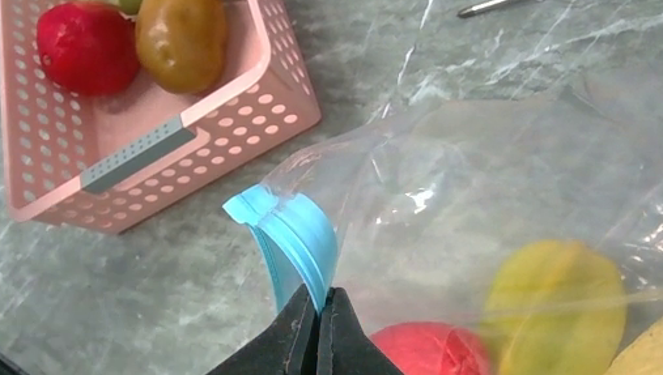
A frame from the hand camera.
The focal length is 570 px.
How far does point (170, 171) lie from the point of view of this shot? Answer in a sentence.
The depth of point (170, 171) is 37.0 centimetres.
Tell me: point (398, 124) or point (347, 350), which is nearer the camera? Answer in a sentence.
Checking point (398, 124) against point (347, 350), the one with less depth is point (347, 350).
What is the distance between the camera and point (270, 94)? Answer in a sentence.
The z-distance from the camera to point (270, 94) is 33.1 centimetres.
